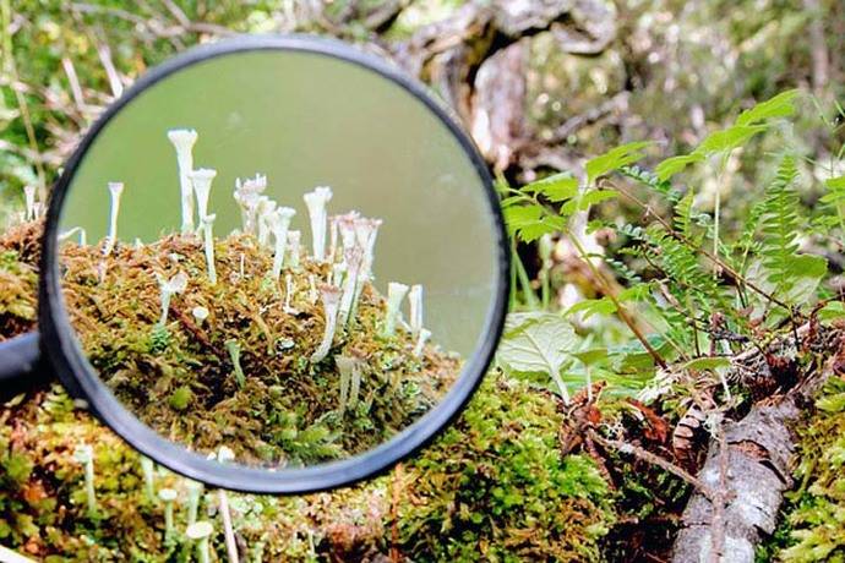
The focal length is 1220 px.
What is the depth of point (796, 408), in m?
0.21
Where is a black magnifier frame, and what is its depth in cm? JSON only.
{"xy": [147, 439], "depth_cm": 18.9}
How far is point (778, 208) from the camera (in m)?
0.23
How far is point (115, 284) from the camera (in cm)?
21.9
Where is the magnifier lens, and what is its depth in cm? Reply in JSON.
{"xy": [276, 256], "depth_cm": 23.5}
